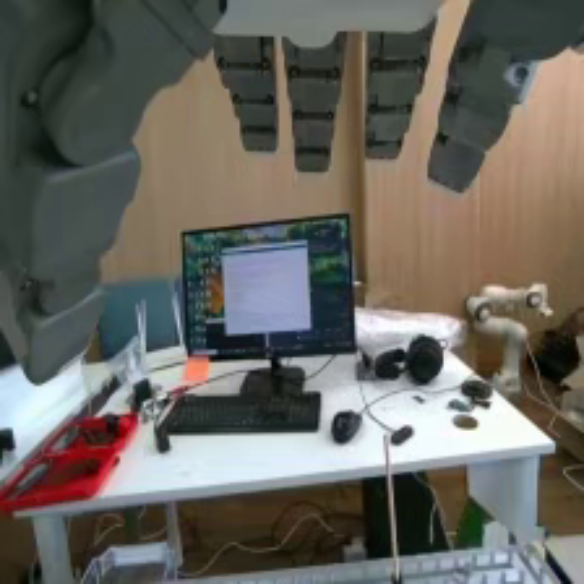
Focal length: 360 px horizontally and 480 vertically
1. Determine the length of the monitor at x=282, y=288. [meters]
My estimate is 0.532 m.
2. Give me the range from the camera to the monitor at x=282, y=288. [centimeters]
Approximately 111.6 cm.
